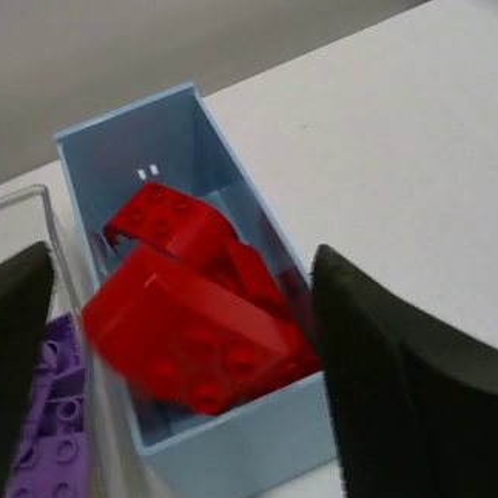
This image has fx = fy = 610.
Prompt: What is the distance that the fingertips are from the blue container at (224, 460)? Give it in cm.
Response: Approximately 9.0cm.

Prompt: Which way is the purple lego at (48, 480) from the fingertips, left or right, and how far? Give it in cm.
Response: 5.4cm left.

